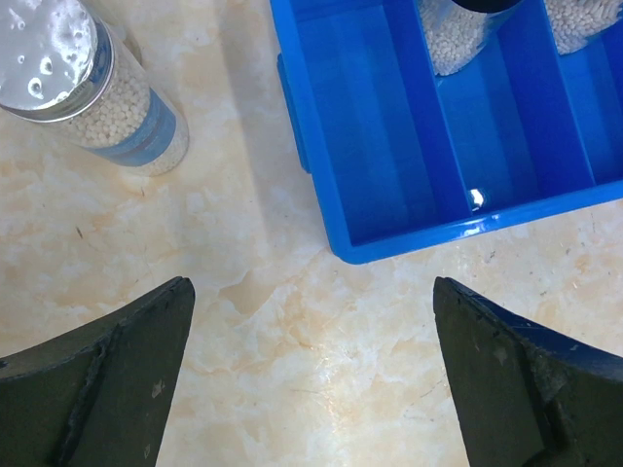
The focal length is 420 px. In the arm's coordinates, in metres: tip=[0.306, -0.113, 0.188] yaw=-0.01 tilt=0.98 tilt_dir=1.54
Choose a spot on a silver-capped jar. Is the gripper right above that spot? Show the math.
Silver-capped jar: pixel (51, 65)
Going straight down, the gripper lands at: (304, 283)
Gap right in the picture ≈ -0.107 m
Gap up in the picture ≈ 0.090 m
Picture right, in the arm's axes = (cos(yaw), sin(yaw)) = (cos(-0.01), sin(-0.01)) = (1.000, -0.010)
Picture up, in the arm's axes = (-sin(yaw), cos(yaw)) = (0.010, 1.000)
Move = gap right · picture right + gap up · picture up = -0.107 · (1.000, -0.010) + 0.090 · (0.010, 1.000) = (-0.106, 0.091) m
New position = tip + move = (0.306, -0.113) + (-0.106, 0.091) = (0.200, -0.022) m
Length of the move = √((-0.106)² + 0.091²) = 0.140 m
Lined up (within 0.02 m)? 0.140 ≥ 0.02, so no
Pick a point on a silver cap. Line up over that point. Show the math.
Silver cap: pixel (30, 39)
Going straight down, the gripper lands at: (304, 283)
Gap right in the picture ≈ -0.115 m
Gap up in the picture ≈ 0.100 m
Picture right, in the arm's axes = (cos(yaw), sin(yaw)) = (cos(-0.01), sin(-0.01)) = (1.000, -0.010)
Picture up, in the arm's axes = (-sin(yaw), cos(yaw)) = (0.010, 1.000)
Move = gap right · picture right + gap up · picture up = -0.115 · (1.000, -0.010) + 0.100 · (0.010, 1.000) = (-0.114, 0.101) m
New position = tip + move = (0.306, -0.113) + (-0.114, 0.101) = (0.192, -0.012) m
Length of the move = √((-0.114)² + 0.101²) = 0.152 m
Already lined up (within 0.02 m)? 0.152 ≥ 0.02, so no
